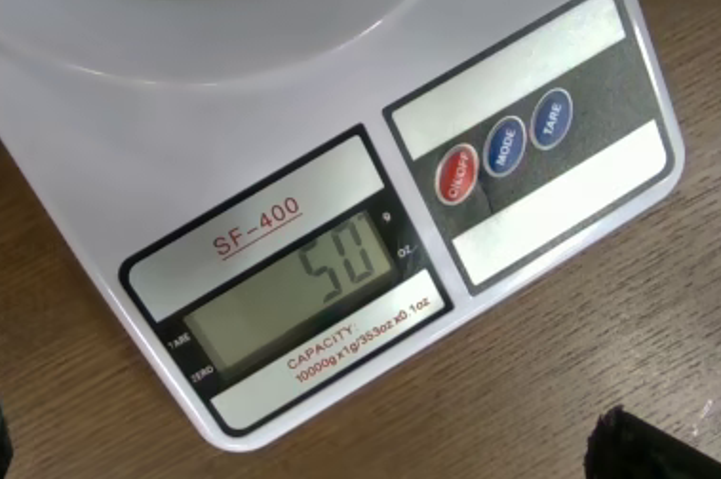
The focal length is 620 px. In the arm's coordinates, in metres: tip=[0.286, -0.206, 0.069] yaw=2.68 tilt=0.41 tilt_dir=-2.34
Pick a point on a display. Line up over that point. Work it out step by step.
Display: pixel (322, 278)
Where the gripper would land: (274, 338)
Offset right in the image ~ 0.013 m
Offset up in the image ~ 0.015 m
Image right, in the arm's axes = (cos(yaw), sin(yaw)) = (cos(2.68), sin(2.68)) = (-0.895, 0.445)
Image up, in the arm's axes = (-sin(yaw), cos(yaw)) = (-0.445, -0.895)
Move = offset right * image right + offset up * image up = 0.013 * (-0.895, 0.445) + 0.015 * (-0.445, -0.895) = (-0.018, -0.008) m
Target = tip + move = (0.286, -0.206) + (-0.018, -0.008) = (0.268, -0.214) m
Length of the move = sqrt((-0.018)**2 + (-0.008)**2) = 0.01970 m
Already lined up (within 0.02 m)? 0.01970 < 0.02, so yes
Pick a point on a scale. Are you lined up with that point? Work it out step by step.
Scale: pixel (328, 143)
Where the gripper would land: (274, 338)
Offset right in the image ~ 0.013 m
Offset up in the image ~ 0.049 m
Image right, in the arm's axes = (cos(yaw), sin(yaw)) = (cos(2.68), sin(2.68)) = (-0.895, 0.445)
Image up, in the arm's axes = (-sin(yaw), cos(yaw)) = (-0.445, -0.895)
Move = offset right * image right + offset up * image up = 0.013 * (-0.895, 0.445) + 0.049 * (-0.445, -0.895) = (-0.033, -0.038) m
Target = tip + move = (0.286, -0.206) + (-0.033, -0.038) = (0.253, -0.244) m
Length of the move = sqrt((-0.033)**2 + (-0.038)**2) = 0.050 m
Lined up (within 0.02 m)? 0.050 >= 0.02, so no
